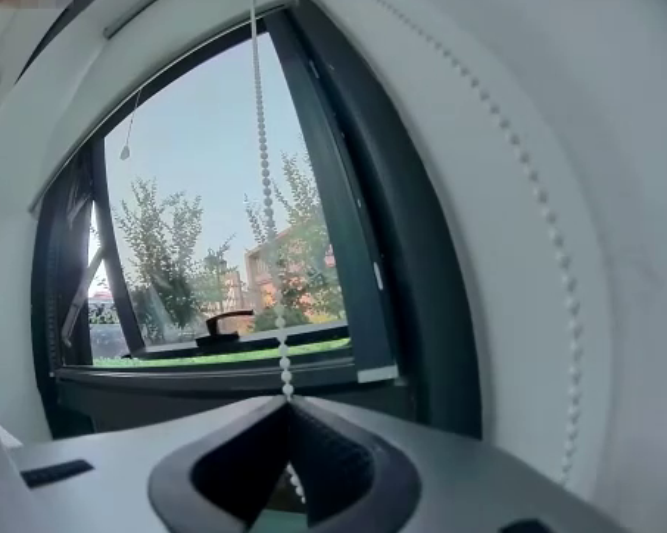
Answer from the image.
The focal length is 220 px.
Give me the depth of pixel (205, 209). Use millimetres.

Estimated at 449 millimetres.

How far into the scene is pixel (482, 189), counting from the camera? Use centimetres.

Approximately 10.2 centimetres.

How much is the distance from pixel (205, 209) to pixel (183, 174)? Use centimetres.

I get 12.2 centimetres.

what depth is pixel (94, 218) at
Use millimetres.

I'd estimate 434 millimetres.

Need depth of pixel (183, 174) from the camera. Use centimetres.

Somewhere near 45.0 centimetres.

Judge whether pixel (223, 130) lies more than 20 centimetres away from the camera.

Yes.

